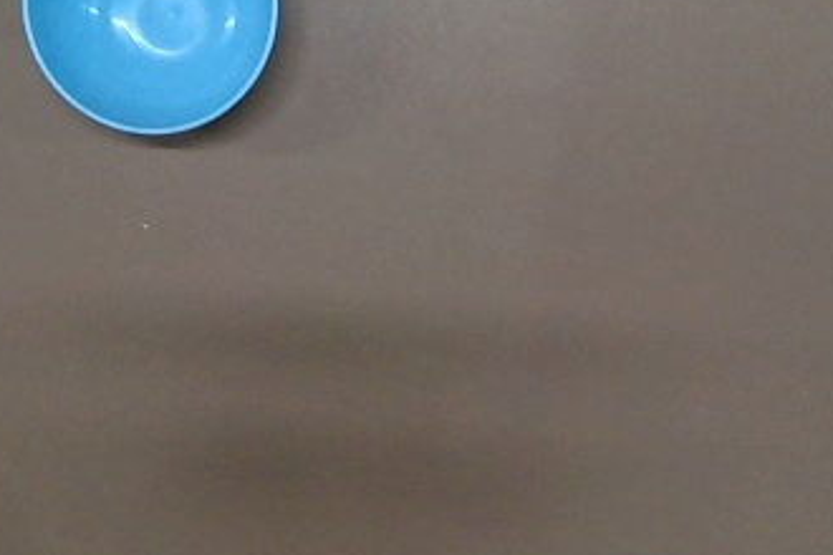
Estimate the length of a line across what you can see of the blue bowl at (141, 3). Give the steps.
True size ≈ 13.3 cm
Edge pixels: (23, 3), (276, 3)
Apparent size = 276 - 23 = 253 px
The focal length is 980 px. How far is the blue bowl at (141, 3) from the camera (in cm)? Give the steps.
Distance = focal length * true size / apparent size = 980 * 13.3 / 253 = 51.5 cm
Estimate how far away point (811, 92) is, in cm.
56.5
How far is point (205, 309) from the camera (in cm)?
58.8
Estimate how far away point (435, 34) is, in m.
0.56
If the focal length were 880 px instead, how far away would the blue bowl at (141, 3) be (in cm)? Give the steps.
Distance = focal length * true size / apparent size = 880 * 13.3 / 253 = 46.3 cm
